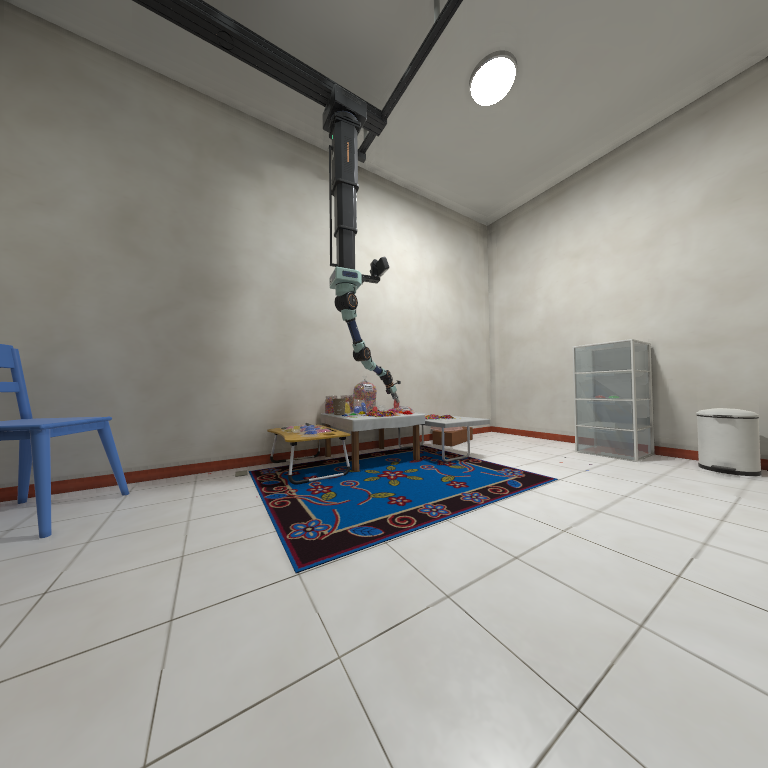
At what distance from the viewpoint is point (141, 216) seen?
1.710 m

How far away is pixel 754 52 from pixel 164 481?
4497 mm

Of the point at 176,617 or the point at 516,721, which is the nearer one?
the point at 516,721

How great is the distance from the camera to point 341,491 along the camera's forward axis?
4.769 feet

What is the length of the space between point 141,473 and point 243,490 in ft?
2.378

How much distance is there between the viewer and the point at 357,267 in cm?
250.1

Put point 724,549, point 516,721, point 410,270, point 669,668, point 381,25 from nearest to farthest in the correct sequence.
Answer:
point 516,721 < point 669,668 < point 724,549 < point 381,25 < point 410,270

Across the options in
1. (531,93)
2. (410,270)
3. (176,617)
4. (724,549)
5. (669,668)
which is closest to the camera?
(669,668)

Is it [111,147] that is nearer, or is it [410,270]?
[111,147]

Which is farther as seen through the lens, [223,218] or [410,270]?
[410,270]

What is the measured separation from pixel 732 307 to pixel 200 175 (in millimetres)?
3703

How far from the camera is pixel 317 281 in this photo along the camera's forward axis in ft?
7.540

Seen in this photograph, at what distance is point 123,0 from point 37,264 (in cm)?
145.8

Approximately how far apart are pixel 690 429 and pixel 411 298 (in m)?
2.436

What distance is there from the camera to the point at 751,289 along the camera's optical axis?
1.783 m

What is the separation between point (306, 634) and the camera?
608 mm

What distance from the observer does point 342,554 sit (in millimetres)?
894

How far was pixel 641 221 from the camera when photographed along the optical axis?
2239mm

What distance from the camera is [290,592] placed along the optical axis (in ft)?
2.413

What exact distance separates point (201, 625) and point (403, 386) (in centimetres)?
225.5

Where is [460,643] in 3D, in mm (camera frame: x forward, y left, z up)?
(581, -161, -548)

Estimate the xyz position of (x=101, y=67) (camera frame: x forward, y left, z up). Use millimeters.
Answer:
(1631, 1673, 1874)

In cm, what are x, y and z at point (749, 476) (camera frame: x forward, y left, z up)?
(161.8, -214.7, -54.3)
